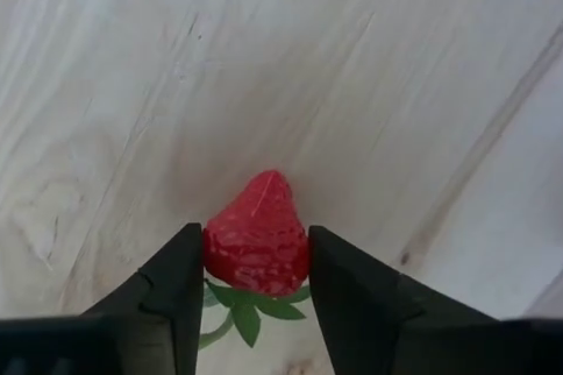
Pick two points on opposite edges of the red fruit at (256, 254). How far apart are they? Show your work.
Actual size ~ 2.8 cm
Endpoints: (237, 197), (271, 296)
Size in the image = sqrt((271 - 237)**2 + (296 - 197)**2) = 105 px
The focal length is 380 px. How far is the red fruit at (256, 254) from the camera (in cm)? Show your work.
Depth = focal length * actual size / size in the image = 380 * 2.8 / 105 = 10.1 cm
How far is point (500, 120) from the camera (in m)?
0.108
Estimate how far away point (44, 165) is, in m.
0.120
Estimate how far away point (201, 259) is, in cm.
9.1
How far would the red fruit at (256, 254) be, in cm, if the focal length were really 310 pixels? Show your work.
Depth = focal length * actual size / size in the image = 310 * 2.8 / 105 = 8.3 cm
